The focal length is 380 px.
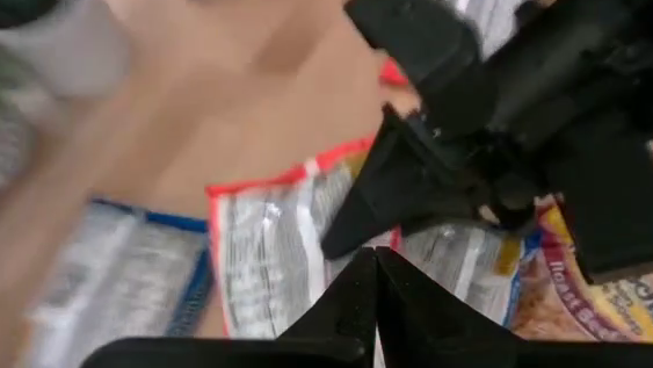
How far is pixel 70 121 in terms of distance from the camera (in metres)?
0.350

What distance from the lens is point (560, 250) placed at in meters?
0.265

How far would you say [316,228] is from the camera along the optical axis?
25.2 cm

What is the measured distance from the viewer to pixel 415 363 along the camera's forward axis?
6.4cm

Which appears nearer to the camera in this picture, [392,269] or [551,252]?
[392,269]

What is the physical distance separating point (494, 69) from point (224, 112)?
251mm

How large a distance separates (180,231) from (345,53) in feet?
0.743

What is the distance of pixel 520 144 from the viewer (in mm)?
160

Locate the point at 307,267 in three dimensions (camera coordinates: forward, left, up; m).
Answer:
(0.242, 0.012, -0.054)

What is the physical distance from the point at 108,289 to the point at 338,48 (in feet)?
0.969

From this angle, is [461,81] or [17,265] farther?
[17,265]

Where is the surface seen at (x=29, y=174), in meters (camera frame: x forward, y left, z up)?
(0.331, 0.258, 0.008)

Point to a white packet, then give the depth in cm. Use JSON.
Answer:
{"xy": [276, 260], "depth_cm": 25.1}

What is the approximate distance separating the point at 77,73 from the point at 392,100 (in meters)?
0.279

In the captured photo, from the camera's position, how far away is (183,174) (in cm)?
32.9

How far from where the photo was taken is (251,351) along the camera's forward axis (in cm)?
3.5

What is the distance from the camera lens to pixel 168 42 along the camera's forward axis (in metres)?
0.382

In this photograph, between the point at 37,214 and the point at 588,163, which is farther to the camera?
the point at 37,214
